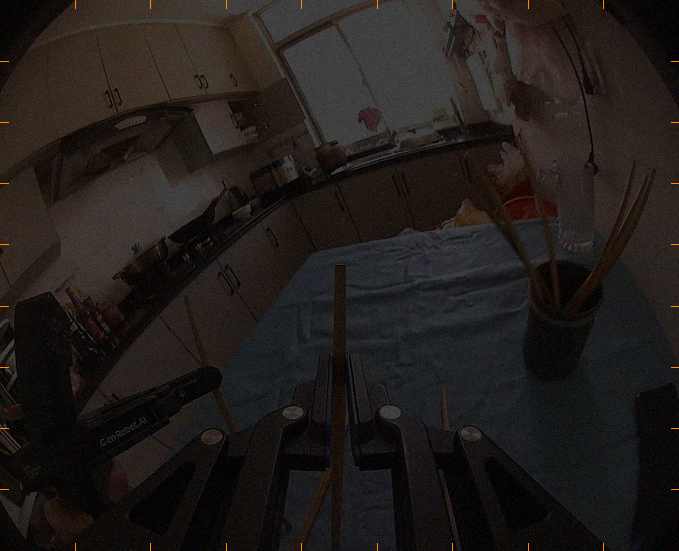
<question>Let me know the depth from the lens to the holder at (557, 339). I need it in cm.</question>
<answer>~16.5 cm</answer>
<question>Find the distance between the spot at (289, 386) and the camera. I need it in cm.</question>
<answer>~33.6 cm</answer>
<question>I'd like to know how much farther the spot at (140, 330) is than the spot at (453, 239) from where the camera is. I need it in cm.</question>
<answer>~23.7 cm</answer>
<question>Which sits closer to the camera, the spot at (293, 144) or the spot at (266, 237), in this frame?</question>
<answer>The spot at (266, 237)</answer>
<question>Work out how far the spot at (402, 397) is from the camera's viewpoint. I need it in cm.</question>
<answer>~26.1 cm</answer>
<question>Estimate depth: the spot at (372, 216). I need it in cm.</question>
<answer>~158.0 cm</answer>
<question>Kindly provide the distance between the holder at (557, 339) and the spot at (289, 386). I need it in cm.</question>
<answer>~32.9 cm</answer>
